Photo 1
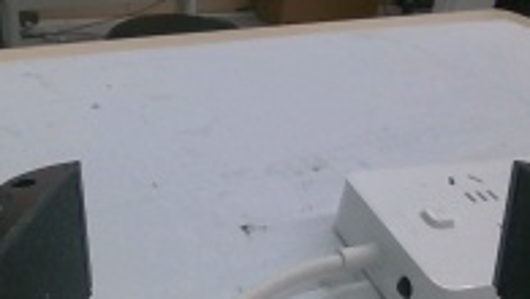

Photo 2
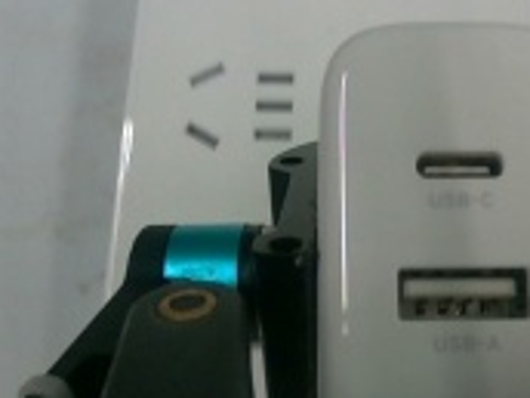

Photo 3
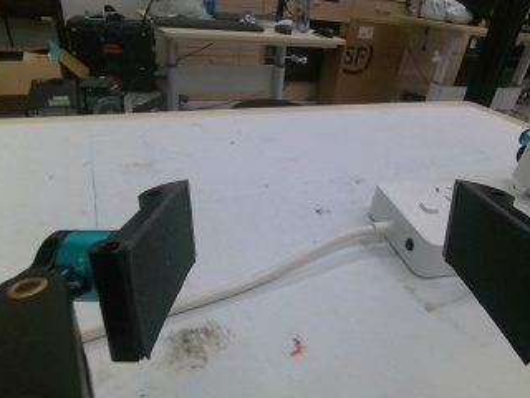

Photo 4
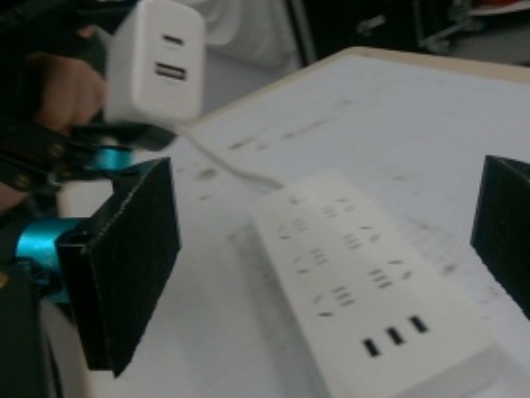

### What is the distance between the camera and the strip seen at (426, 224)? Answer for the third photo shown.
25.0 centimeters.

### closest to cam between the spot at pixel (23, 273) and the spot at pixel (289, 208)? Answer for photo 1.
The spot at pixel (23, 273).

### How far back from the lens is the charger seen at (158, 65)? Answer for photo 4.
16.3 centimeters.

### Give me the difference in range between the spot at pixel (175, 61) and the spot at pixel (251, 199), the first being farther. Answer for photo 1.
15.9 centimeters.

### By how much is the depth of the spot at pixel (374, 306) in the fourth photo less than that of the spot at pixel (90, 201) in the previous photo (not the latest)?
5.9 centimeters.

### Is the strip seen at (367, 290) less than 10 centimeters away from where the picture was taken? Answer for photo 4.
No.

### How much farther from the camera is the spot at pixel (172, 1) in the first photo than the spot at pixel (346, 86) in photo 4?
143.7 centimeters.

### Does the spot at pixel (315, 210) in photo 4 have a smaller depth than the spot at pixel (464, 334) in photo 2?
No.

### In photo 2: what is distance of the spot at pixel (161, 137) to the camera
14.2 centimeters.

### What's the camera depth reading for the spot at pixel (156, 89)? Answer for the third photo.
267.7 centimeters.

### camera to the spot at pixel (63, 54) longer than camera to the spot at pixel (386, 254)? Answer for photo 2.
Yes.

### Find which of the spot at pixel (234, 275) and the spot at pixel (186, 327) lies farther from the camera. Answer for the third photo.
The spot at pixel (234, 275).

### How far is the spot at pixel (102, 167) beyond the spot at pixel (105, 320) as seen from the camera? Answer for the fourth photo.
10.8 centimeters.

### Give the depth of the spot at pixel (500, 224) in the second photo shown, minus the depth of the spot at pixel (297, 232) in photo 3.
-20.2 centimeters.

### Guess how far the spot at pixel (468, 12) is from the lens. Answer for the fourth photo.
247.6 centimeters.

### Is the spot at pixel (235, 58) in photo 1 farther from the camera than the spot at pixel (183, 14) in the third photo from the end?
Yes.

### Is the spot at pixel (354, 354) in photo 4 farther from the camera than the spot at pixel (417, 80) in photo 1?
No.

